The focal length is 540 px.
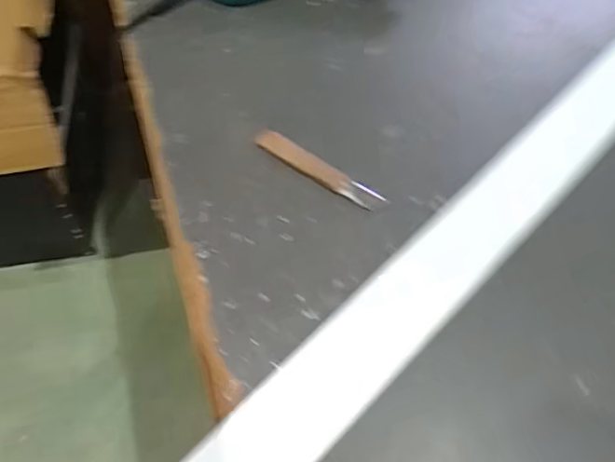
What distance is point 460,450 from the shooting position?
0.372 m

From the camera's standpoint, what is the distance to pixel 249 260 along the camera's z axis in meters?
0.451

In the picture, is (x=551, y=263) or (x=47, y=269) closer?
(x=551, y=263)

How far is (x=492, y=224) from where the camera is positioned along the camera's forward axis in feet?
1.466

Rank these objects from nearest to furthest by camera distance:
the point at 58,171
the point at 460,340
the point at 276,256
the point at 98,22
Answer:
the point at 460,340 < the point at 276,256 < the point at 58,171 < the point at 98,22

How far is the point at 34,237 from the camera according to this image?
1239 millimetres

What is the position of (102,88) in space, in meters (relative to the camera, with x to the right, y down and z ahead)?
(-0.534, -0.369, 1.398)

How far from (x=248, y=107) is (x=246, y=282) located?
205mm

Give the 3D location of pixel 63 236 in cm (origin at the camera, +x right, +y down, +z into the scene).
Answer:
(-57.0, 1.2, 125.8)

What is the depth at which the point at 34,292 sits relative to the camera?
130.0 centimetres

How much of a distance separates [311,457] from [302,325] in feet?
0.328

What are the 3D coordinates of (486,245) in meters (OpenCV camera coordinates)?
(0.145, 0.012, 0.436)

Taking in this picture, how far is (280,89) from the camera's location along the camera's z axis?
0.569m

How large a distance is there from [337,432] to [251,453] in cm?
5.9

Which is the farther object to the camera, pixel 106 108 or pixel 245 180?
pixel 106 108

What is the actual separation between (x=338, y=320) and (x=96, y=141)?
1260 mm

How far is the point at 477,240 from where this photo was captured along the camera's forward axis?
17.26 inches

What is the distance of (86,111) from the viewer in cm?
143.2

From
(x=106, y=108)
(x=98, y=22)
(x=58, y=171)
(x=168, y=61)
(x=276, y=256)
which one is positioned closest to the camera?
(x=276, y=256)

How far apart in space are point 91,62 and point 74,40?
6.4 centimetres

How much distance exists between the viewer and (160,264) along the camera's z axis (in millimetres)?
1334

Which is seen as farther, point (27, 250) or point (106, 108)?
point (106, 108)

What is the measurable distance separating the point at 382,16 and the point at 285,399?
46.3 cm
